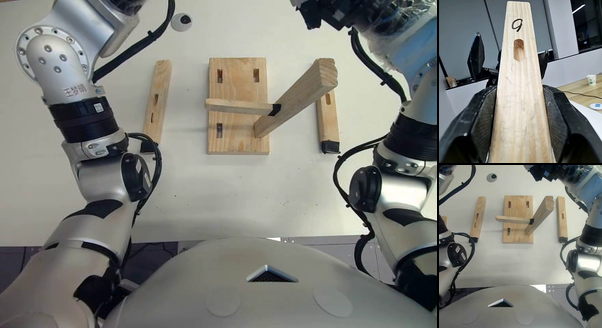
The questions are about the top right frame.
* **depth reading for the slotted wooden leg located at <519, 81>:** 9.2cm.
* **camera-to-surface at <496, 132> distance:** 7.0cm.
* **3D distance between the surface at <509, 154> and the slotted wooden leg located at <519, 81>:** 5.4cm.
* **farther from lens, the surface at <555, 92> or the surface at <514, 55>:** The surface at <514, 55>.
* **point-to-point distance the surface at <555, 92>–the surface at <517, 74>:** 4.0cm.
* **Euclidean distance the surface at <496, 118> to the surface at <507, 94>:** 2.1cm.
